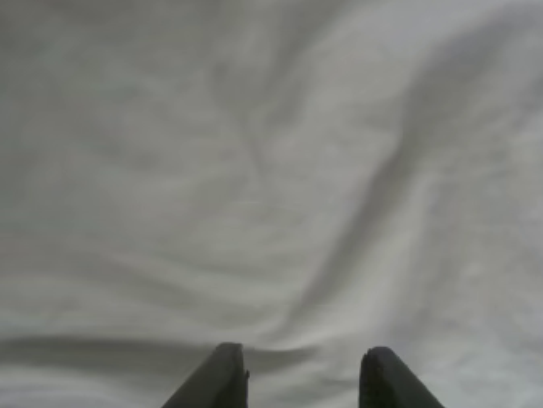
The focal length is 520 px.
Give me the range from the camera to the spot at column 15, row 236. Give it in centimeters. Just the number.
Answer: 25.0
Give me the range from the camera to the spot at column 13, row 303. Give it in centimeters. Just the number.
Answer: 27.7
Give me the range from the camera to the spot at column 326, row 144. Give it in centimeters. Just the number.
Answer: 17.8
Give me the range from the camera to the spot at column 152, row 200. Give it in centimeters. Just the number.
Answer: 21.3
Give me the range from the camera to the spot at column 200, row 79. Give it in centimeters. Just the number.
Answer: 18.4
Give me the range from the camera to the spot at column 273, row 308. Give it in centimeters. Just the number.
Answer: 21.8
